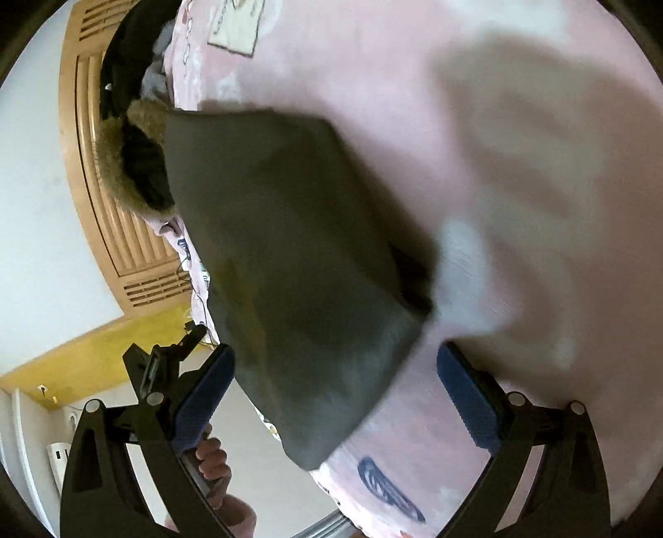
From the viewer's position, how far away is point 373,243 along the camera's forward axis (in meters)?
0.108

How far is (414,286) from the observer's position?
107 mm

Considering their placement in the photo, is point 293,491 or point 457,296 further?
point 293,491

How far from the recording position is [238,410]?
1.515 metres

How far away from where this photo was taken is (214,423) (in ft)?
4.613

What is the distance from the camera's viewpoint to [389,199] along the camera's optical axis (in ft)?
0.329

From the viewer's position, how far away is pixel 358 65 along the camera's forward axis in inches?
3.10

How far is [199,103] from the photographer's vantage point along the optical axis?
27.3cm

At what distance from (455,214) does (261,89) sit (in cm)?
15.7

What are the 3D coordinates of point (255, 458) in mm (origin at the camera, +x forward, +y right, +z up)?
(1303, -514, -1207)

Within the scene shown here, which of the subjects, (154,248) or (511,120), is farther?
(154,248)

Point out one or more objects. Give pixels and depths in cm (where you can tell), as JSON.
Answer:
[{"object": "fur-trimmed dark coat", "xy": [133, 157], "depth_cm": 45.7}, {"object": "wooden headboard", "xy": [95, 199]}]

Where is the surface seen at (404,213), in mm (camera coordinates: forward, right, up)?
(97, 28, 24)

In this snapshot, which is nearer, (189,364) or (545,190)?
(545,190)

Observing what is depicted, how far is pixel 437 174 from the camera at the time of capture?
0.254ft

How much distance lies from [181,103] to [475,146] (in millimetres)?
581

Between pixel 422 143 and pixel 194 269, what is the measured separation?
36.11 inches
